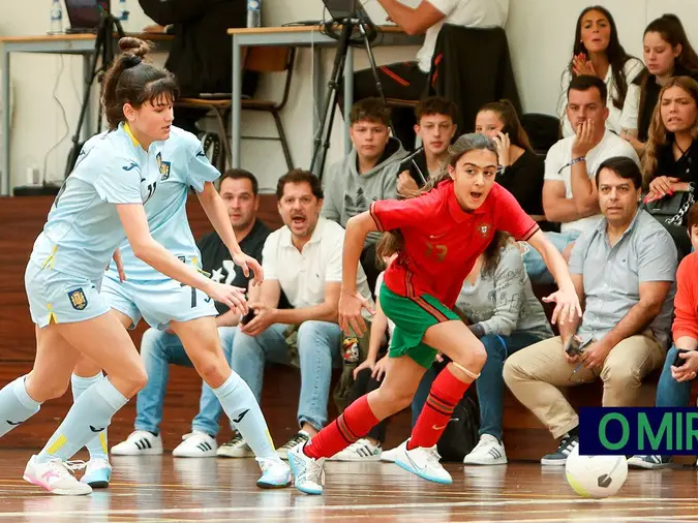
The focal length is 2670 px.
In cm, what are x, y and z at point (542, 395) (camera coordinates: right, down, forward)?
(89, 61, 1225)

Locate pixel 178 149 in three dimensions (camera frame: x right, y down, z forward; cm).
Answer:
(-62, -41, 970)

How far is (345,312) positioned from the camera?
367 inches

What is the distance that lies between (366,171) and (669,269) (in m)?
2.55

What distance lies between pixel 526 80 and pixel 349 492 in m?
8.28

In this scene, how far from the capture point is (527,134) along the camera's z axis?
15793 mm

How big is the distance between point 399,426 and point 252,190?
1.57 meters

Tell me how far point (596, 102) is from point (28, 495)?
223 inches

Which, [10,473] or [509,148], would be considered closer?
[10,473]

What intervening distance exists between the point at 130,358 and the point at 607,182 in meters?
4.22

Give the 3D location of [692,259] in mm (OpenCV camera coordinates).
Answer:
(1550, -7, 12036)

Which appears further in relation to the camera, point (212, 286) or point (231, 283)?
point (231, 283)

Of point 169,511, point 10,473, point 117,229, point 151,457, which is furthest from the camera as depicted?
point 151,457

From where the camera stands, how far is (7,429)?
30.1 feet

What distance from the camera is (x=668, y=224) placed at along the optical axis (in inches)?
508

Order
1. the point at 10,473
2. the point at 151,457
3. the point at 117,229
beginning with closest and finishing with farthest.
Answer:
1. the point at 117,229
2. the point at 10,473
3. the point at 151,457

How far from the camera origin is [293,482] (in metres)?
9.75

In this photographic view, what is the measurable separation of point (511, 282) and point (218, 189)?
2.67m

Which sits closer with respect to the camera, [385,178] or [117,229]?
[117,229]

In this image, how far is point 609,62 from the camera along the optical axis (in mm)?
14936

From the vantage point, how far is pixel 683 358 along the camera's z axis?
11514 millimetres

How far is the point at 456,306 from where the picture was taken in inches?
507

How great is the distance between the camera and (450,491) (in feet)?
30.3
